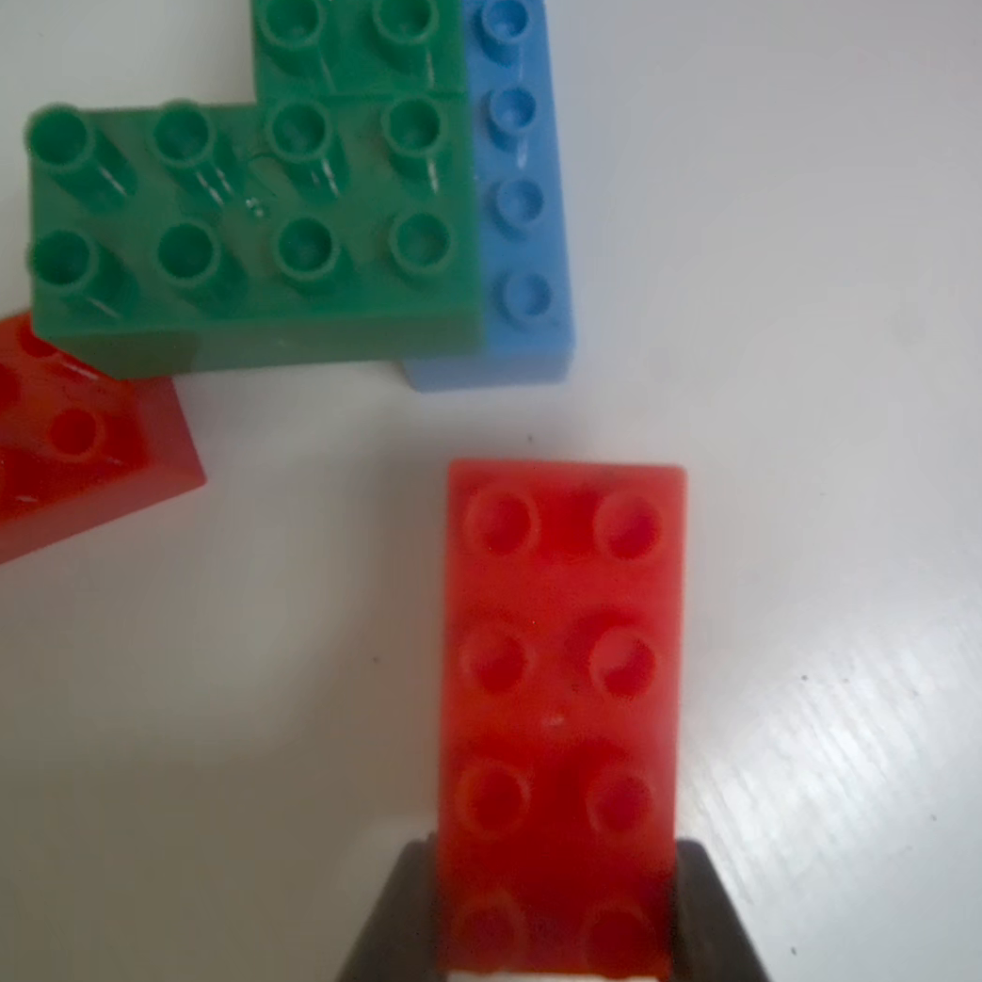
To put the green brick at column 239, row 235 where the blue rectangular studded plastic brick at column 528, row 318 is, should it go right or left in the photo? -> Right.
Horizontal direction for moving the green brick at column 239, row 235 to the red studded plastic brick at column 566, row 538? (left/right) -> Right.
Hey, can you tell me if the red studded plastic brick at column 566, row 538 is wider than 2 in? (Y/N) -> N.
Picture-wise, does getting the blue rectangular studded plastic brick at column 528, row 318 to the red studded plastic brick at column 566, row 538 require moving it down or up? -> Down.
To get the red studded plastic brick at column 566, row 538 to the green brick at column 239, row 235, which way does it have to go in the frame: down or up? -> Up.
